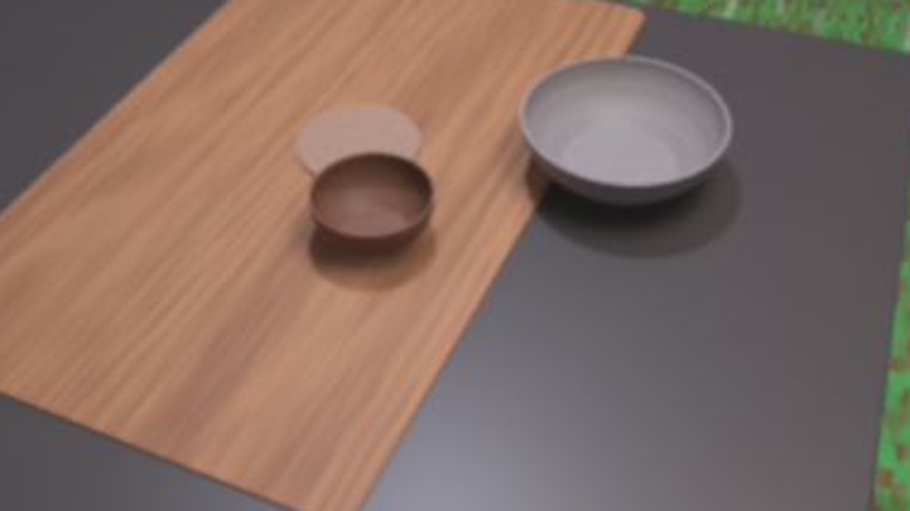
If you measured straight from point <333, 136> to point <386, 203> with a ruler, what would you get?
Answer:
93 millimetres
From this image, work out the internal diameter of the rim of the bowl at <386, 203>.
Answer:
87 millimetres
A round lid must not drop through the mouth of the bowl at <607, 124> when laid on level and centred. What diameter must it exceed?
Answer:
150 millimetres
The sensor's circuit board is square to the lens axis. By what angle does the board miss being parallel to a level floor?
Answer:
45 degrees
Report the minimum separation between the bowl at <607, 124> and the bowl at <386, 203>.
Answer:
77 millimetres
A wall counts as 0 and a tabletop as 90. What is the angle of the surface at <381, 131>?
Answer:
90 degrees
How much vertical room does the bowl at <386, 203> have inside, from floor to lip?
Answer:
37 millimetres
